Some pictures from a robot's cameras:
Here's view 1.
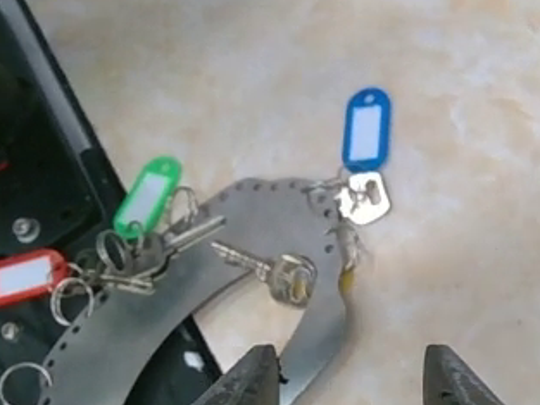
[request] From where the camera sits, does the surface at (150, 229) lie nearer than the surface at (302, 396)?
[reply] No
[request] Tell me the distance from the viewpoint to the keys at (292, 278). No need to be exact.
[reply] ~13 inches
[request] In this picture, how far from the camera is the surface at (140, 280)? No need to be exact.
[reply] ~14 inches
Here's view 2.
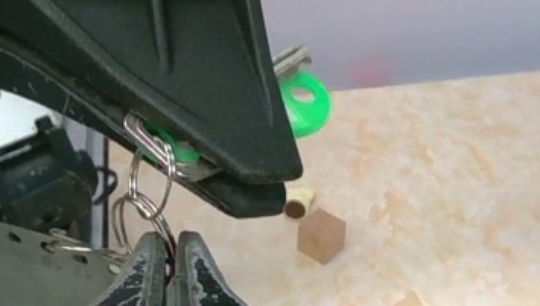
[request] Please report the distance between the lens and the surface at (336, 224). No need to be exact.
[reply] ~23 inches
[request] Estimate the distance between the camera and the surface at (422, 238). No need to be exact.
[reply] ~24 inches
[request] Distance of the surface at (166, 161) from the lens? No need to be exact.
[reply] ~6 inches
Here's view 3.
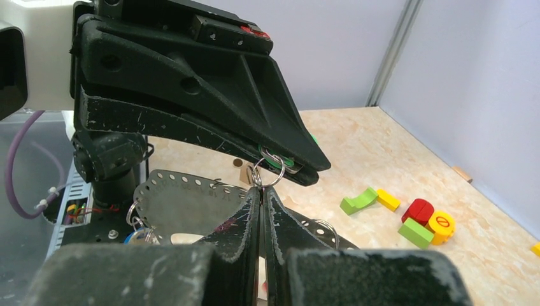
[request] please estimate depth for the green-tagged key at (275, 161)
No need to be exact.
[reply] ~6 inches
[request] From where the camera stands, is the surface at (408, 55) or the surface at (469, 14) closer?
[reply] The surface at (469, 14)
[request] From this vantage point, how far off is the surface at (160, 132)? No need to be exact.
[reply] ~6 inches
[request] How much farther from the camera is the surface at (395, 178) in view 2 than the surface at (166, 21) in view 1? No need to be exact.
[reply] 8 inches
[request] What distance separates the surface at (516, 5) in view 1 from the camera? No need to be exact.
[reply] ~14 inches
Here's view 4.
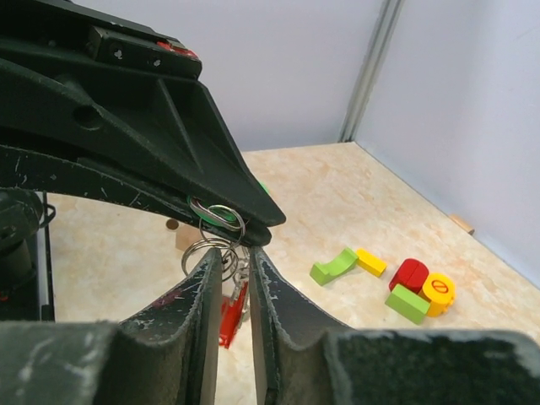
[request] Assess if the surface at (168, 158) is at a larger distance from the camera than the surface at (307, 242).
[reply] No
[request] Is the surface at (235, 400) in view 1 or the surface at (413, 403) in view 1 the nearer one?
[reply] The surface at (235, 400) in view 1
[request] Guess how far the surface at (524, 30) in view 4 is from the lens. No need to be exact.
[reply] ~24 inches
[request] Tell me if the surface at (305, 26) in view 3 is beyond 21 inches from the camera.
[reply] Yes
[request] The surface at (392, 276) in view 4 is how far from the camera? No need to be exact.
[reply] ~23 inches
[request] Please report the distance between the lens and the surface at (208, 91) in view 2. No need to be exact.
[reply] ~6 inches
